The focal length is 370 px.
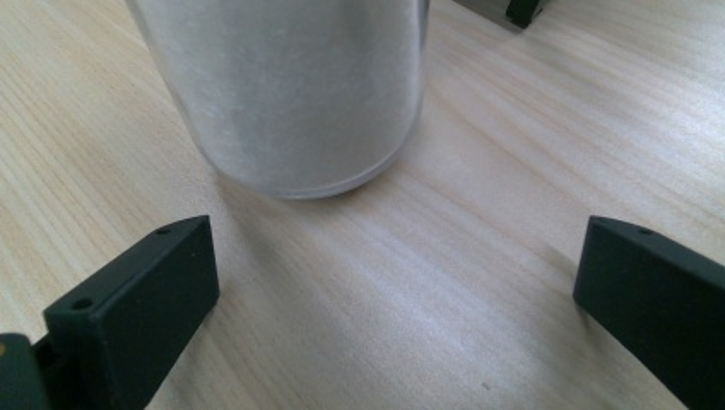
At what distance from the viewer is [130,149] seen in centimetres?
12.7

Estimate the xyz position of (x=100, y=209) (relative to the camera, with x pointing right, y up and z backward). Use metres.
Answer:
(-0.081, -0.001, -0.114)

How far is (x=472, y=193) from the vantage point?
116mm

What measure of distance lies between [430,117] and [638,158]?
0.071 m

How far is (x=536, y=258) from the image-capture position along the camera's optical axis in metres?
0.106

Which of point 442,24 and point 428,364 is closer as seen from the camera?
point 428,364

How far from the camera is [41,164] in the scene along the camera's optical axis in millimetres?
122

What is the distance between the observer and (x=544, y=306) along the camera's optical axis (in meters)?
0.099

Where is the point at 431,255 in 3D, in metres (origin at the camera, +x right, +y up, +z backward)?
(0.020, -0.014, -0.106)

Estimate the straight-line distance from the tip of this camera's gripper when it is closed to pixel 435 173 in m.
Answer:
0.023

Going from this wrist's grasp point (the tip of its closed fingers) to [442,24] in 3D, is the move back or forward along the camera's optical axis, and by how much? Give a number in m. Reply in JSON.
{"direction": "forward", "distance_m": 0.046}

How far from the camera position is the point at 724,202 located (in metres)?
0.115

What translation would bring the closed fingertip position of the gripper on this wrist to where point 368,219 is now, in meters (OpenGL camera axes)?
(-0.007, 0.002, 0.001)

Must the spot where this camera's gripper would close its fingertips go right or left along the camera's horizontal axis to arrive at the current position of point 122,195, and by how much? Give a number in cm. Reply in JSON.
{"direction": "left", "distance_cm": 8.5}

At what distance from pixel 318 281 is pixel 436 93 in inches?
3.22

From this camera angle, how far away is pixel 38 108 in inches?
5.37

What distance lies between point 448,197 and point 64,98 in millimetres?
145

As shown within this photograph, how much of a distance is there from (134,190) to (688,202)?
0.575 ft

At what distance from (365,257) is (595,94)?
10.8cm

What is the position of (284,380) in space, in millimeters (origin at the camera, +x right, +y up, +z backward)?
(-19, -43, -90)

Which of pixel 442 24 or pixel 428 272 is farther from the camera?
pixel 442 24

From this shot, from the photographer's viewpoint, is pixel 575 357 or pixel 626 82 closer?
pixel 575 357

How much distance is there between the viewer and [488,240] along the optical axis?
0.108m

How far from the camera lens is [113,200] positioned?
0.381ft

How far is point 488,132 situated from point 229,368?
0.351ft
